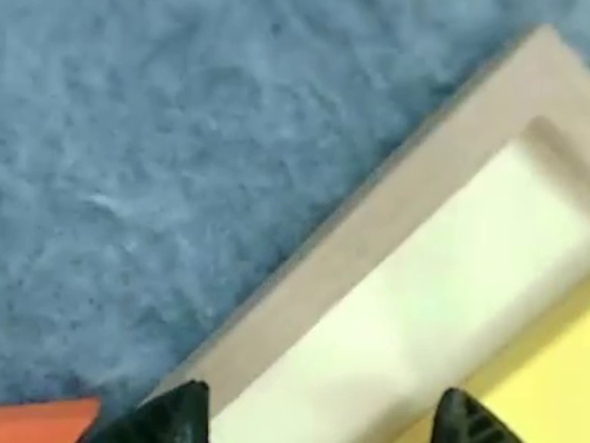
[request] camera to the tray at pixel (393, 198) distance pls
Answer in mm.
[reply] ~110 mm
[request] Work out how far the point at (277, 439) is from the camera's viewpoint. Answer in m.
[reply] ~0.126 m
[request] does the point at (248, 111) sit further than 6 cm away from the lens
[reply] yes
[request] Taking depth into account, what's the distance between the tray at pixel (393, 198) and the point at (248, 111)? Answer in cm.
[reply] ~2.7 cm
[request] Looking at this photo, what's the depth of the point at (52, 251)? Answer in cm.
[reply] ~11.6 cm
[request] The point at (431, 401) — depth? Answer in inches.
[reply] ~5.0 in
